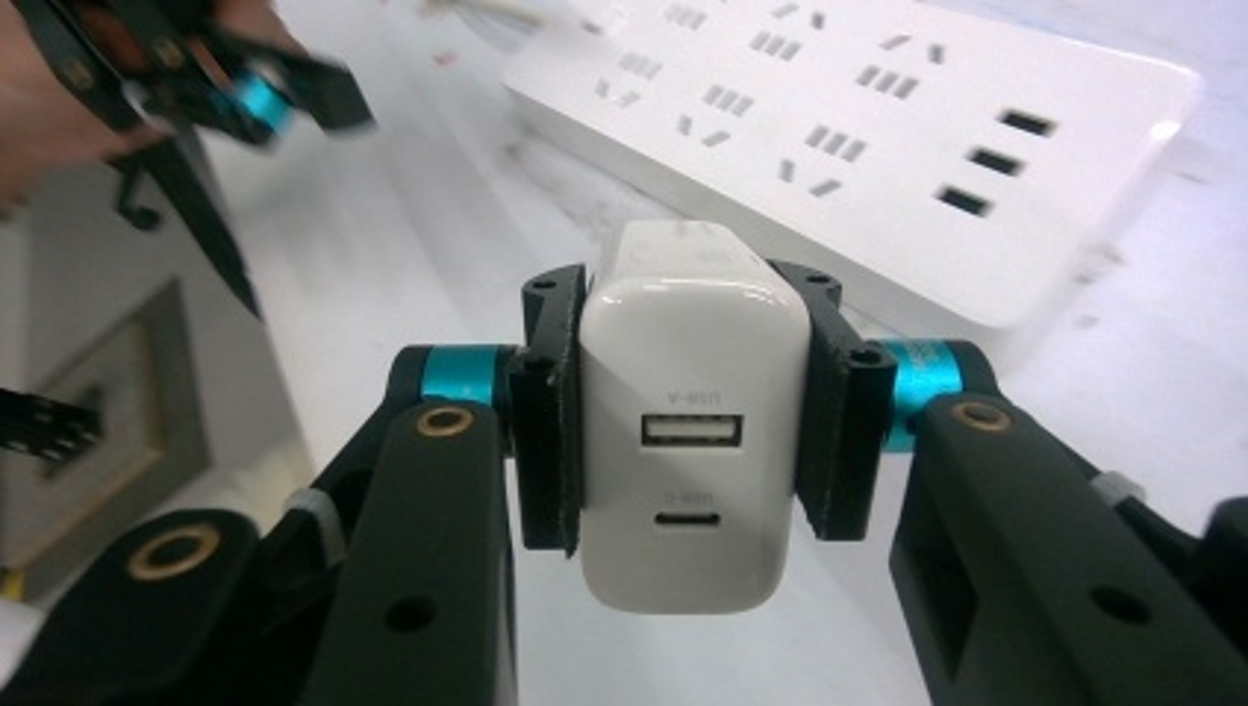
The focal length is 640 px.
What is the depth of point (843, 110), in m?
0.191
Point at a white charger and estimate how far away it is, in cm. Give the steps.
Position in the image: (696, 319)
Opposite edges: (584, 417), (799, 417)
Apparent span = 799 - 584 = 215 px
Real span: about 3.2 cm
Depth = focal length * real span / apparent span = 640 * 3.2 / 215 = 9.5 cm
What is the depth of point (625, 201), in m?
0.248
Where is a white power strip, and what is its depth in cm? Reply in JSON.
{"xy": [916, 136], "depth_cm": 17.8}
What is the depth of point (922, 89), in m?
0.184
